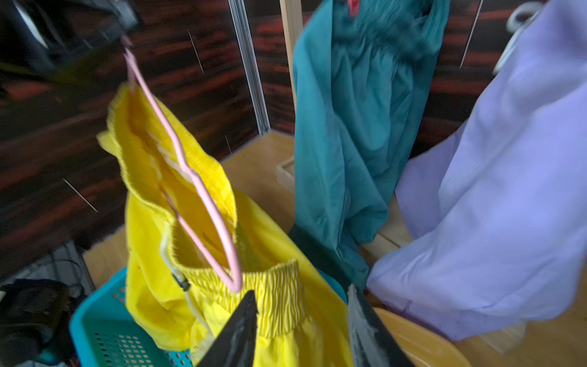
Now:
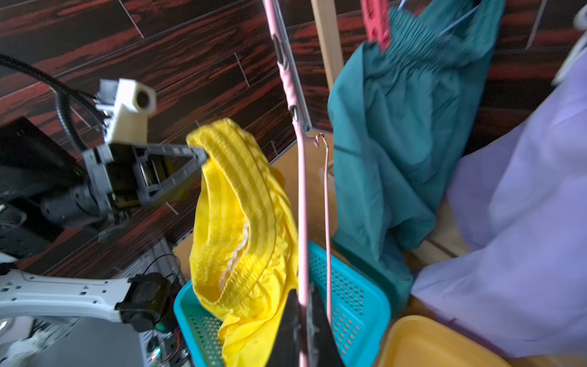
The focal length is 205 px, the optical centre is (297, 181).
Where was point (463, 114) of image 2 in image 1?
[413, 113]
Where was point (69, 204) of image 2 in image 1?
out of view
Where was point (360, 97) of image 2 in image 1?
[328, 58]
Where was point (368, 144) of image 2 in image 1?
[332, 116]
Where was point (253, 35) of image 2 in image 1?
[211, 18]
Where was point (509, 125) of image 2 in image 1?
[445, 134]
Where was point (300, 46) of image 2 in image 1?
[263, 41]
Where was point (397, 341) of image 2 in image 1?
hidden
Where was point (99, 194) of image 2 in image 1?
out of view
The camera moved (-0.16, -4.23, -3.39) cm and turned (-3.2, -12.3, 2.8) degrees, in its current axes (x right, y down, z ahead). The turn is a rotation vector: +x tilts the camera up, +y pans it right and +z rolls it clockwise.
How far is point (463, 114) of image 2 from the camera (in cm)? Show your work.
Match in image 1: (413, 113)
Lens distortion: small
Corrected for the turn = (413, 113) rotated by (3.2, 12.3, -2.8) degrees = (479, 79)
Disparity in y = 79 - 114 = -35 px
Pixels from centre = 79 - 181 = -102 px
Depth = (focal length * move down - pixels from centre * move ahead) / disparity = (205 * (-4.23) - (-102) * (-3.39)) / (-35) = (-867.15 - 345.78) / (-35) = -1212.93 / (-35) = 34.7 cm
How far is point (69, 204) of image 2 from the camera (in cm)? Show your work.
Match in image 1: out of view, so can't triangulate
Depth ~ 24.8 cm
